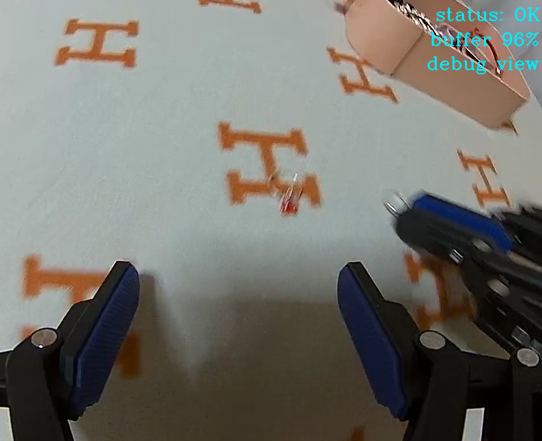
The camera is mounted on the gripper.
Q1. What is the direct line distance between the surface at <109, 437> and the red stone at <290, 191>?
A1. roughly 0.131 meters

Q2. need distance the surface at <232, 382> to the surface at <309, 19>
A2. roughly 0.243 meters

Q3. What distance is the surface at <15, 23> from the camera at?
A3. roughly 0.148 meters

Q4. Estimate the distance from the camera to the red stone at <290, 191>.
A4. roughly 0.166 meters

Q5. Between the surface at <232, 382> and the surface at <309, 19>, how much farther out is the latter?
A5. roughly 0.112 meters

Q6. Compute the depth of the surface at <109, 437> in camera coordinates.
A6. roughly 0.100 meters

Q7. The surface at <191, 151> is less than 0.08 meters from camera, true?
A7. no

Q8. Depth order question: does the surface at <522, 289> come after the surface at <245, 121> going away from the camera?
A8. no

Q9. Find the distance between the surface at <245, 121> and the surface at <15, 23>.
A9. roughly 0.158 meters

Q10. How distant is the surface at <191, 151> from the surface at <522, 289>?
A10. roughly 0.153 meters

